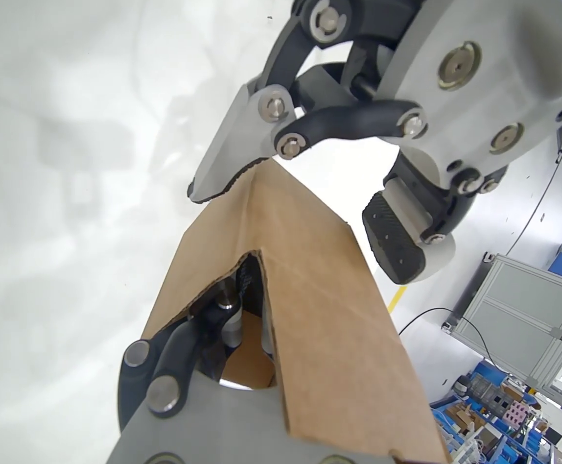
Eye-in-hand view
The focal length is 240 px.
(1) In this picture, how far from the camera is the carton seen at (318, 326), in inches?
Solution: 2.6 in.
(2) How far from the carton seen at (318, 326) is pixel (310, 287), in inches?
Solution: 0.5 in.
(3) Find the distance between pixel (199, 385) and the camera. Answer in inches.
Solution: 2.4 in.
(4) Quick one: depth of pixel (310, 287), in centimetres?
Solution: 7.3 cm.
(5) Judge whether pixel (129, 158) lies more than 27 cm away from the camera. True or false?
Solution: False.
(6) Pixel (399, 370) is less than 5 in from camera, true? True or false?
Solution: True.
